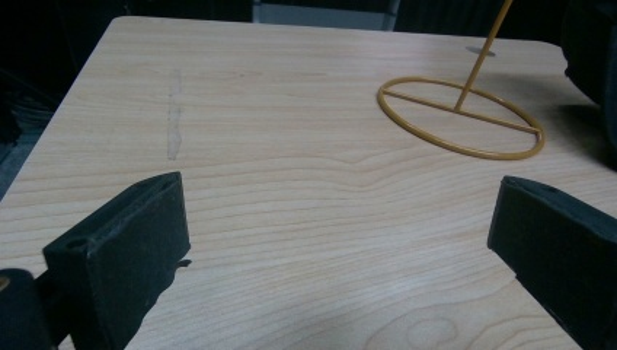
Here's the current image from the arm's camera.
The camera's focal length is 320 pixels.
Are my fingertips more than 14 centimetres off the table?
No
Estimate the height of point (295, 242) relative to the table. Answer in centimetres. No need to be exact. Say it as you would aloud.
Zero centimetres
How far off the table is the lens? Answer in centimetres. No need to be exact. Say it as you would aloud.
Thirteen centimetres
